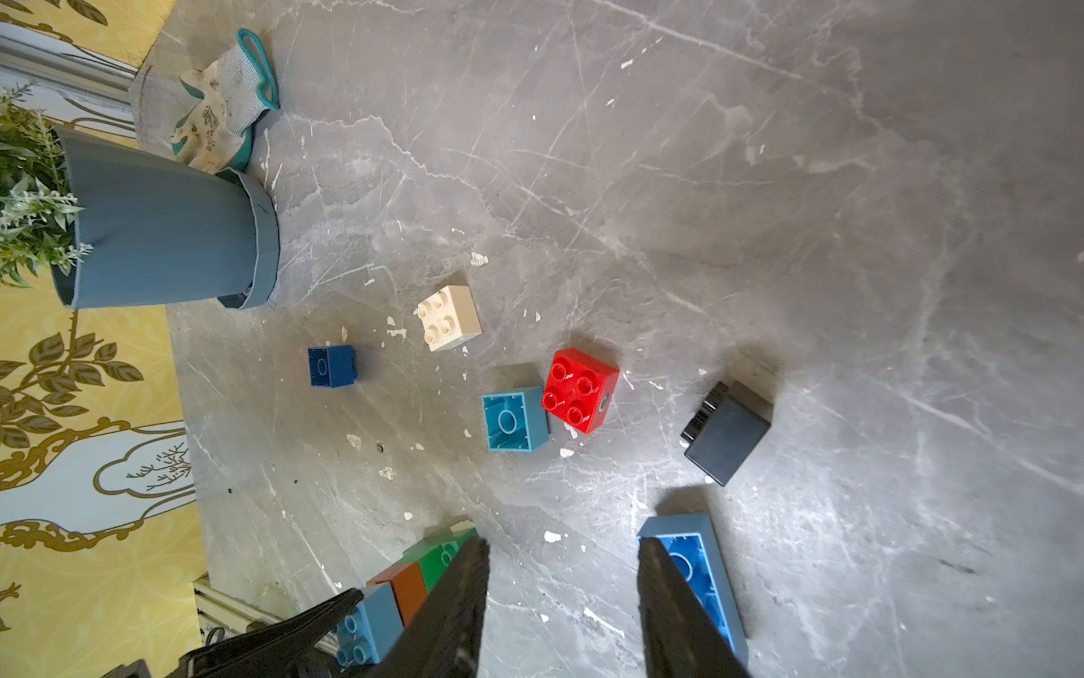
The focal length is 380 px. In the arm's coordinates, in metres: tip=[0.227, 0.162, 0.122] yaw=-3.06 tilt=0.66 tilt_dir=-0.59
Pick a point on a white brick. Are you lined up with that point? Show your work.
White brick: pixel (449, 317)
Going straight down, the gripper lands at: (677, 431)
Gap right in the image ≈ -0.137 m
Gap up in the image ≈ 0.054 m
Image right, in the arm's axes = (cos(yaw), sin(yaw)) = (cos(-3.06), sin(-3.06)) = (-0.997, -0.082)
Image up, in the arm's axes = (-sin(yaw), cos(yaw)) = (0.082, -0.997)
Move = gap right * image right + gap up * image up = -0.137 * (-0.997, -0.082) + 0.054 * (0.082, -0.997) = (0.141, -0.043) m
New position = tip + move = (0.227, 0.162) + (0.141, -0.043) = (0.368, 0.119) m
Distance to move = sqrt(0.141^2 + (-0.043)^2) = 0.147 m
Lined up (within 0.02 m)? 0.147 >= 0.02, so no
